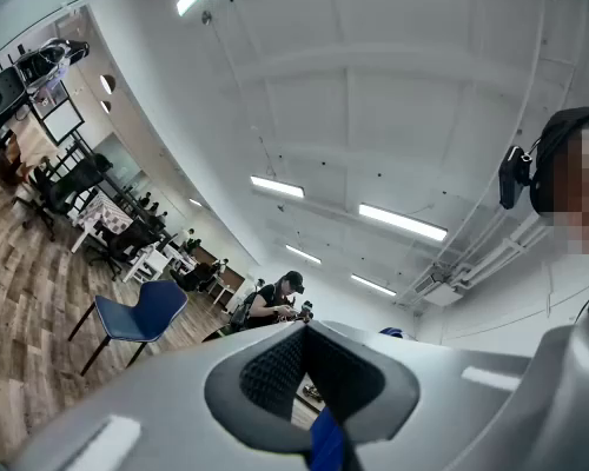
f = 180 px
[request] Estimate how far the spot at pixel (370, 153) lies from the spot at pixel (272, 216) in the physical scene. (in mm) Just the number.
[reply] 3891
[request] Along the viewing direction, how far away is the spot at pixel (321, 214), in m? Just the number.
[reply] 4.131
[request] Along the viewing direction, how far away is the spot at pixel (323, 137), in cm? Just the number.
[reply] 286.2
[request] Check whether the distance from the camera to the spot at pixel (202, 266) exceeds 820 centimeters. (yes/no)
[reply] no
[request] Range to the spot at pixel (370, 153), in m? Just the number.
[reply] 2.589
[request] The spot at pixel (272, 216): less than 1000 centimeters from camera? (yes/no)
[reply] yes
